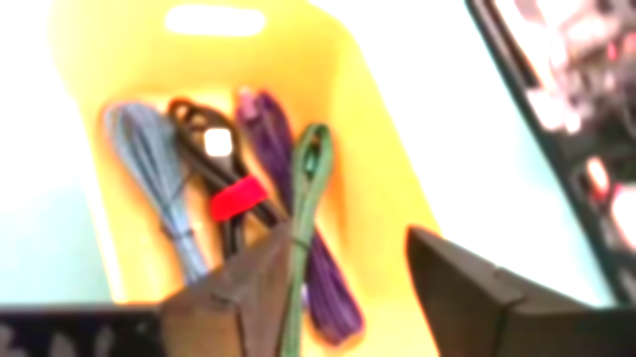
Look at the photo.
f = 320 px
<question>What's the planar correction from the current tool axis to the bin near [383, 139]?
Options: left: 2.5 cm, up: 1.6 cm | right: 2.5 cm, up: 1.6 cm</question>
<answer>right: 2.5 cm, up: 1.6 cm</answer>
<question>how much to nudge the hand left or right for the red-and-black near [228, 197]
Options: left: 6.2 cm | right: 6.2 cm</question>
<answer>left: 6.2 cm</answer>
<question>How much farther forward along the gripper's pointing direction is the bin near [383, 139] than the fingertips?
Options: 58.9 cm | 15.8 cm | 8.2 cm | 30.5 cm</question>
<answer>8.2 cm</answer>
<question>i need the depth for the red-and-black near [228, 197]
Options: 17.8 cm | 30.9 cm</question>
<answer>17.8 cm</answer>
